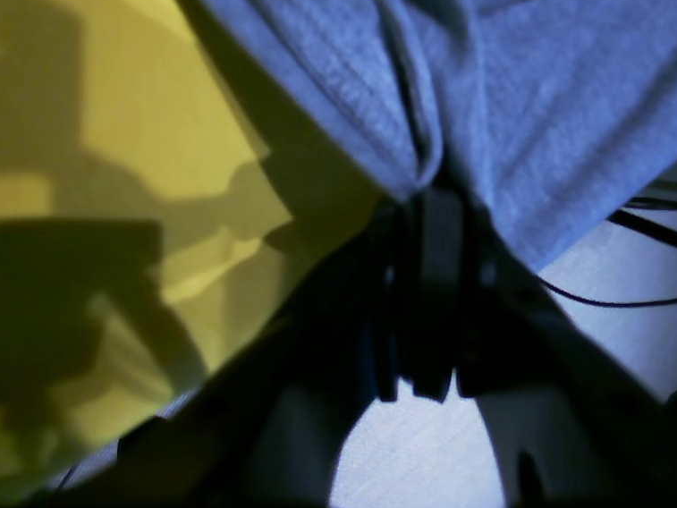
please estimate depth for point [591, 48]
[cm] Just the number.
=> 16.6
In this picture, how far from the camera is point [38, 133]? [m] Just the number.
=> 0.130
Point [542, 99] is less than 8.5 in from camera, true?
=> yes
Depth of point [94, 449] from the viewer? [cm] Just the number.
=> 15.9
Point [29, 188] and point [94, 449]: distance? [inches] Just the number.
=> 3.1
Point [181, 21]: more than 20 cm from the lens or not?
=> no
